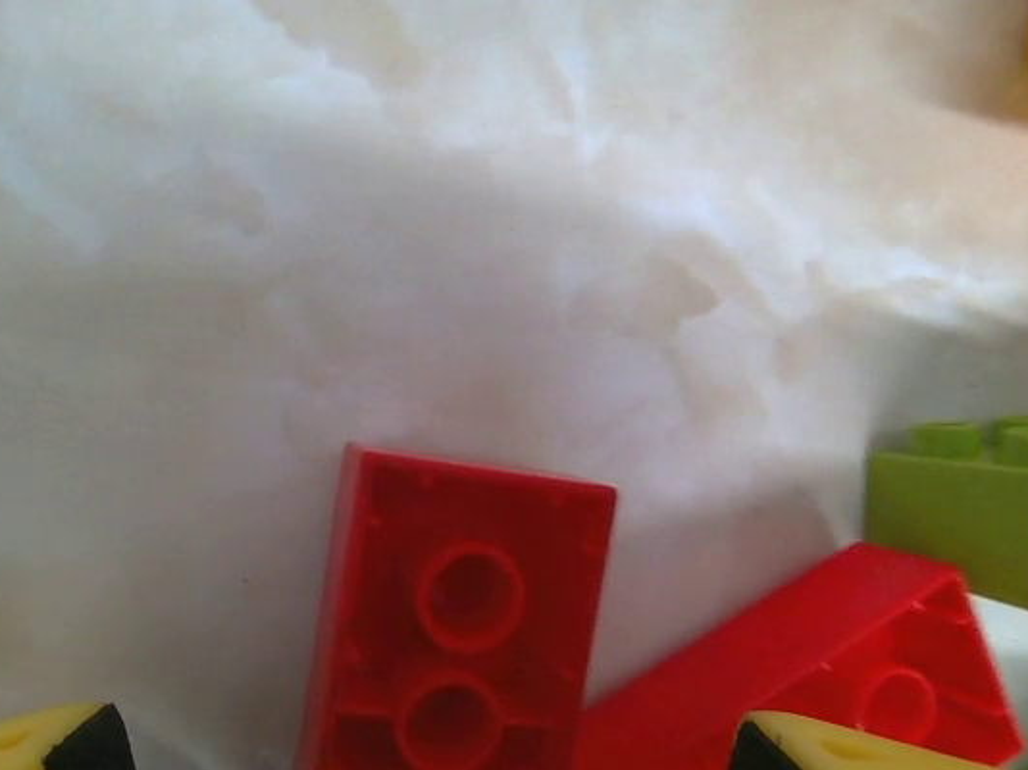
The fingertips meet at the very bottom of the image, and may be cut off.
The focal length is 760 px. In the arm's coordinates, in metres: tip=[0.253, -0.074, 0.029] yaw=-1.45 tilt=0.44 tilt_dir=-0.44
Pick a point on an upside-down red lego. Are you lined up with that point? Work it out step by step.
Upside-down red lego: at (462, 655)
Where the gripper would land: (426, 744)
Error right in the image ≈ 0.004 m
Error up in the image ≈ 0.012 m
Image right, in the arm's axes = (cos(yaw), sin(yaw)) = (cos(-1.45), sin(-1.45)) = (0.121, -0.993)
Image up, in the arm's axes = (-sin(yaw), cos(yaw)) = (0.993, 0.121)
Move = error right × image right + error up × image up = 0.004 × (0.121, -0.993) + 0.012 × (0.993, 0.121) = (0.012, -0.003) m
New position = tip + move = (0.253, -0.074) + (0.012, -0.003) = (0.265, -0.077) m
Length of the move = √(0.012² + (-0.003)²) = 0.012 m
Lined up (within 0.02 m)? 0.012 < 0.02, so yes
